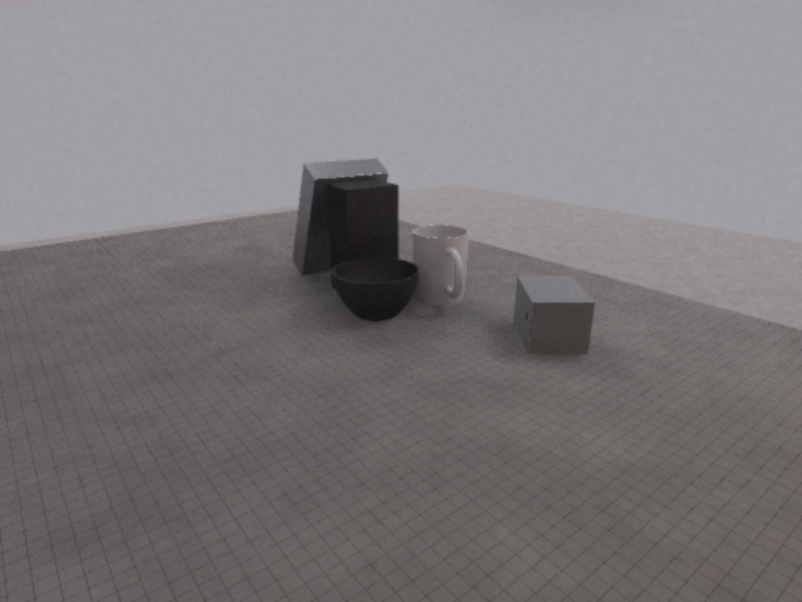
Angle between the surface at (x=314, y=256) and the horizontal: 65°
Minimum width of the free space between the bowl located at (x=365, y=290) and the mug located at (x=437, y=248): 0.9 cm
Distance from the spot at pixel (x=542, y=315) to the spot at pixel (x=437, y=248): 16.6 cm
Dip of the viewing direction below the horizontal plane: 21°
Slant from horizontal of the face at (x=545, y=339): 90°
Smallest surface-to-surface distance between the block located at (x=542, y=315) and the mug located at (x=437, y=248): 6.1 cm
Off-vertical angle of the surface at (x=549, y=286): 90°
